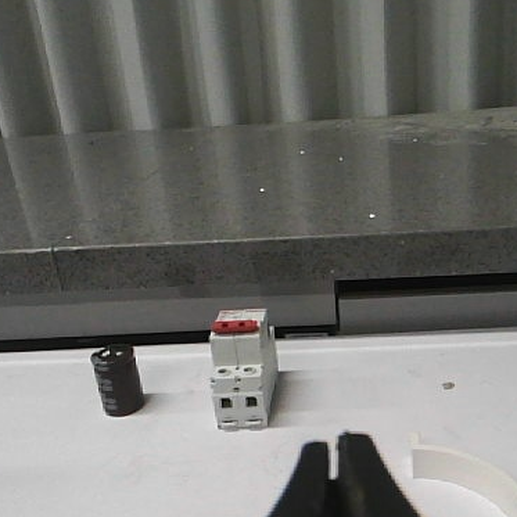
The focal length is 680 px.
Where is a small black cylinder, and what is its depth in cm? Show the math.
Location: (115, 367)
Opposite edges: (109, 345), (127, 414)
Span in the image = √((127 - 109)² + (414 - 345)²) = 71 px
Actual span ≈ 5.2 cm
Depth = focal length · actual span / span in the image = 680 · 5.2 / 71 = 49.8 cm
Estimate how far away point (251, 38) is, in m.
1.092
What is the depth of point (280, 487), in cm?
41.8
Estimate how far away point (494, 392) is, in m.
0.499
